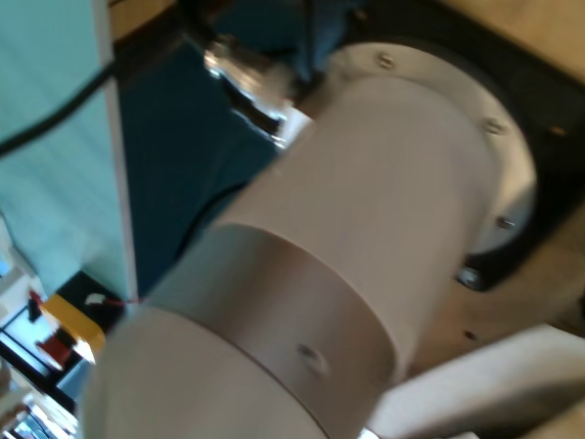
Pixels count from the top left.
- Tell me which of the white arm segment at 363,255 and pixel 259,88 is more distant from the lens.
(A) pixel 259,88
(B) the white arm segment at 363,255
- (A)
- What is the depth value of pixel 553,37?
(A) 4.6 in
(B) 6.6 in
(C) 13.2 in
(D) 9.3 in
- (D)
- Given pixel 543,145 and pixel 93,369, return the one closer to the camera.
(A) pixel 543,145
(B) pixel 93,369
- (B)
